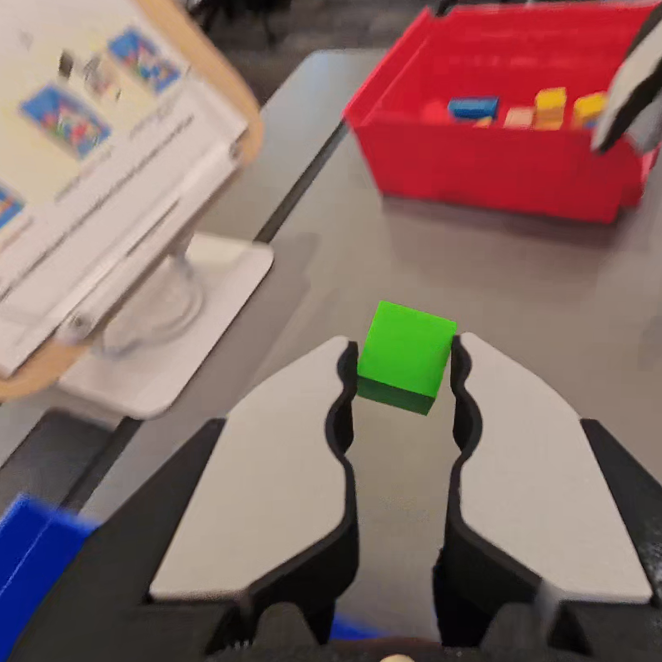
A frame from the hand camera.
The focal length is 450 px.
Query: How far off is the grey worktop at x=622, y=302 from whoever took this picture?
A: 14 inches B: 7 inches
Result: A
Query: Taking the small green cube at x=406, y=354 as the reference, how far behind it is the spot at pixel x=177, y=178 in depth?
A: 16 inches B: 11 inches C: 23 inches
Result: B
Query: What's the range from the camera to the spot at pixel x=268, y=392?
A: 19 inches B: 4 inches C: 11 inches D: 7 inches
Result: B
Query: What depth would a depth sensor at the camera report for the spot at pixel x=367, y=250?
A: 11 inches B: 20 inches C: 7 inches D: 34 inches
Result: B
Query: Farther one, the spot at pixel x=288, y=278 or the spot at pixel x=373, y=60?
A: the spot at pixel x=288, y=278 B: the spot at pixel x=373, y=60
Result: B
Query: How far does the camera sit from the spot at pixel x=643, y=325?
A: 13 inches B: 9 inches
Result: A
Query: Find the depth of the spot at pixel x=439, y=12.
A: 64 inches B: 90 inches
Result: B
